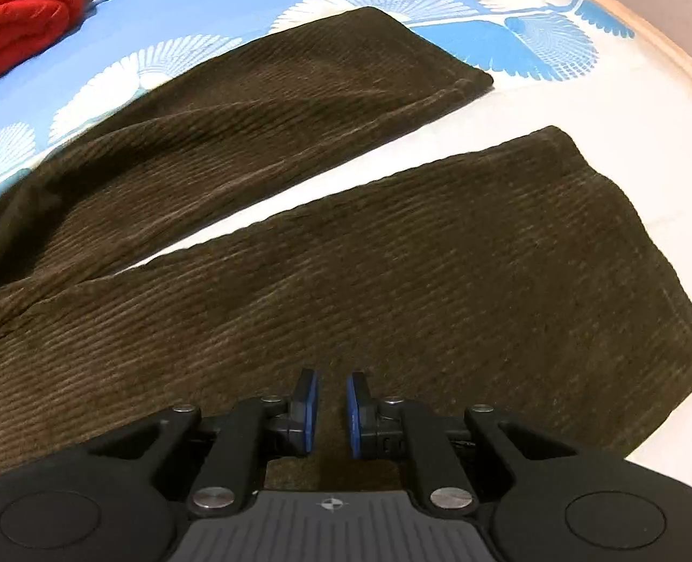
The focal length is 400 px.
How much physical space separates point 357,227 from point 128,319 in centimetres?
17.4

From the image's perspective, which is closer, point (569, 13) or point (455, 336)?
point (455, 336)

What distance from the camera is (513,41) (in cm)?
39.8

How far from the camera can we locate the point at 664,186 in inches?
11.10

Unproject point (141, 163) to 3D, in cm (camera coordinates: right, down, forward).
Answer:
(-17.6, -10.3, 30.6)

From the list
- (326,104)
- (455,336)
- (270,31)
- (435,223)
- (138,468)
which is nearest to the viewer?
(138,468)

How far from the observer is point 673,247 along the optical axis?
251 millimetres

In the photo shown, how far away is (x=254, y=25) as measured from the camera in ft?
1.49

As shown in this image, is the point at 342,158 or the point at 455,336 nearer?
the point at 455,336

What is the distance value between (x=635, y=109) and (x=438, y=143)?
26.0 centimetres

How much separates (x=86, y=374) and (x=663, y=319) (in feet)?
1.35

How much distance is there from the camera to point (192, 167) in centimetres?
31.2

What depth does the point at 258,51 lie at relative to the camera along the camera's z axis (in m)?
0.40

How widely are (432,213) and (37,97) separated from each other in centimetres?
63.0

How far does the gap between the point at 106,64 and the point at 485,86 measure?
1.719ft

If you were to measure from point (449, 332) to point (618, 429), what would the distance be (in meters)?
0.13

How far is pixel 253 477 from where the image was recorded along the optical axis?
0.06m

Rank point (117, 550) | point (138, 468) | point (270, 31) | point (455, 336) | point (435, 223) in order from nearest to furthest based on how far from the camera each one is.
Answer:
point (117, 550) → point (138, 468) → point (455, 336) → point (435, 223) → point (270, 31)

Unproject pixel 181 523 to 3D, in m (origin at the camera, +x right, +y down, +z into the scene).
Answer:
(-0.025, 0.037, 0.050)

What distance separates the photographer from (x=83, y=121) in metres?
0.39

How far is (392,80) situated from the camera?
0.36 m

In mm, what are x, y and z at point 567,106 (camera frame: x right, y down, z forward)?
(225, -177, 336)

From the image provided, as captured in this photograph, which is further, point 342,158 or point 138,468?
point 342,158
